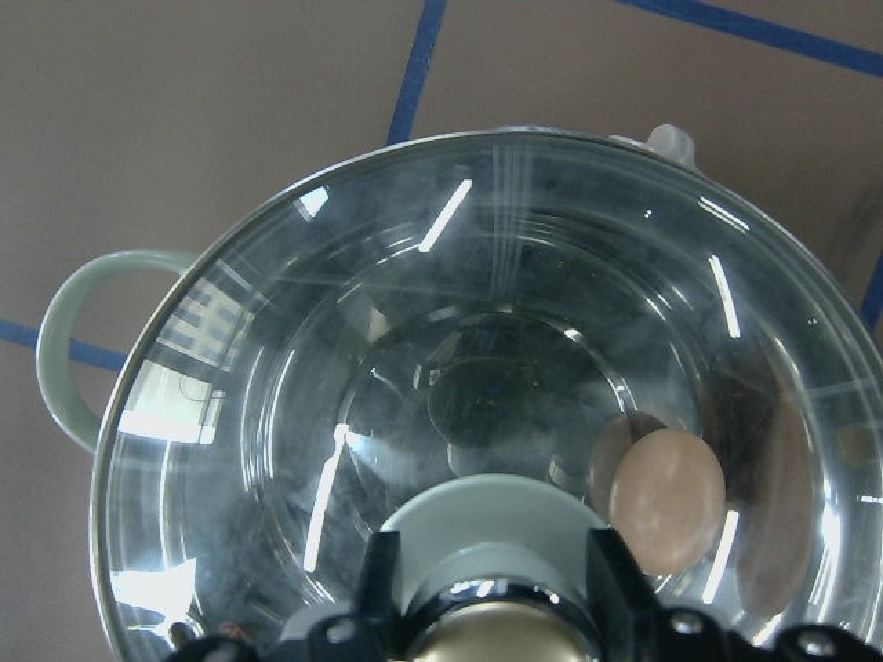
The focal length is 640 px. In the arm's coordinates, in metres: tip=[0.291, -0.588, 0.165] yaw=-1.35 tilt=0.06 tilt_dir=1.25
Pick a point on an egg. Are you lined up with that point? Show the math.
Egg: pixel (667, 493)
Where the gripper would land: (492, 566)
Offset right in the image ≈ 0.068 m
Offset up in the image ≈ -0.008 m (measured in the arm's xy plane; from this camera angle, the point appears above the landing spot)
Image right, in the arm's axes = (cos(yaw), sin(yaw)) = (cos(-1.35), sin(-1.35)) = (0.219, -0.976)
Image up, in the arm's axes = (-sin(yaw), cos(yaw)) = (0.976, 0.219)
Move = offset right × image right + offset up × image up = 0.068 × (0.219, -0.976) + (-0.008) × (0.976, 0.219) = (0.007, -0.068) m
New position = tip + move = (0.291, -0.588) + (0.007, -0.068) = (0.298, -0.656) m
Length of the move = √(0.007² + (-0.068)²) = 0.068 m
Lined up (within 0.02 m)? 0.068 ≥ 0.02, so no
